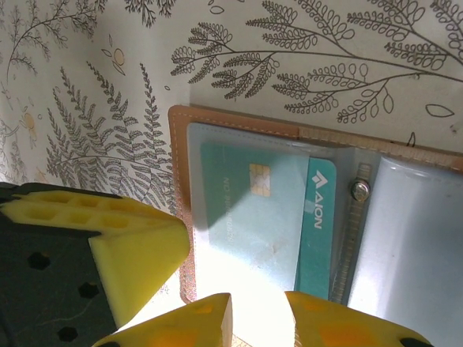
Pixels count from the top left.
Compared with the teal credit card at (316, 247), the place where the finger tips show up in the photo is lower.
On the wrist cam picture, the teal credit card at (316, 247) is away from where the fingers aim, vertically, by 9 millimeters up.
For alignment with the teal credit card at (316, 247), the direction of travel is right.
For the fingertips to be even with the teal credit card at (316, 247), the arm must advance 18 millimeters.
